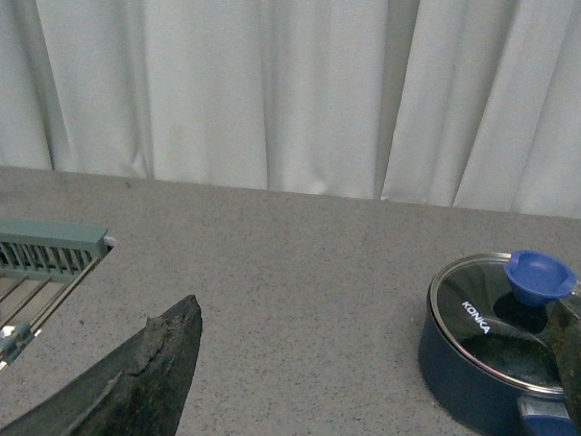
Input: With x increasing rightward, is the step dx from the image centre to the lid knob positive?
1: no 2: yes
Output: 2
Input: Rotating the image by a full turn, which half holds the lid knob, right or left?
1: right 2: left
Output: 1
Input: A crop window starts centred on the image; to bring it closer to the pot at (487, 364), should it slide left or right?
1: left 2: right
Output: 2
